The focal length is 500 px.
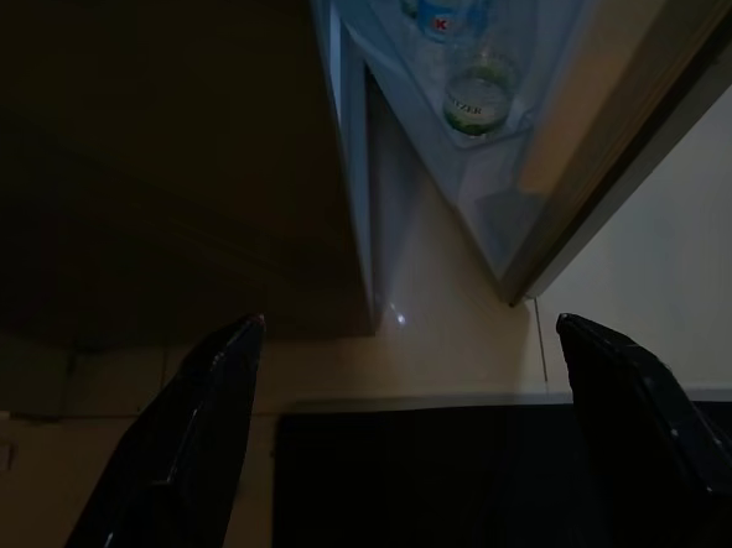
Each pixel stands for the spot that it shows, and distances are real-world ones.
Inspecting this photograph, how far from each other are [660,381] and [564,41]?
363 millimetres

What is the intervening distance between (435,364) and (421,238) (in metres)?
0.216

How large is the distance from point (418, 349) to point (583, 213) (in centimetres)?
40.5

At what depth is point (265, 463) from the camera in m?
0.762

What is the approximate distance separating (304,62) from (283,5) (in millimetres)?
34

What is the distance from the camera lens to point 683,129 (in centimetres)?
32.5

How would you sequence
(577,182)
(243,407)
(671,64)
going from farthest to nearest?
1. (577,182)
2. (671,64)
3. (243,407)

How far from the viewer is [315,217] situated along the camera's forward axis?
383mm

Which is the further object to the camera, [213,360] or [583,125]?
[583,125]

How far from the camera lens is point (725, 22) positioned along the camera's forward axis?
23.0 cm

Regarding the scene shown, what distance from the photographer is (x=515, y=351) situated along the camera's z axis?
0.781 metres

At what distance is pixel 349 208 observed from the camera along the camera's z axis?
0.384m

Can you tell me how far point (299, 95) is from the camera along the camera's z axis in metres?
0.257

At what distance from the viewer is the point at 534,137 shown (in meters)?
0.462

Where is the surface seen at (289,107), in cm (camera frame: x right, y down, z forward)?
(-4.1, -8.9, 26.4)

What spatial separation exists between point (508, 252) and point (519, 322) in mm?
174

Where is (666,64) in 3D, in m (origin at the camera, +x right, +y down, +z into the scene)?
(0.170, -0.118, 0.275)

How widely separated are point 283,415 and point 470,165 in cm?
49.9

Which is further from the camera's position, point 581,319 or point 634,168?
point 634,168

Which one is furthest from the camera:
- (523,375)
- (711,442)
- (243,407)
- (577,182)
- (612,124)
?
(523,375)

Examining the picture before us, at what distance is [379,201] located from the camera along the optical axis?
87.8cm

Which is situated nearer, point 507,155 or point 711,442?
point 711,442

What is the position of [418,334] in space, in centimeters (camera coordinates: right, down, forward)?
(8.4, 9.8, 80.2)
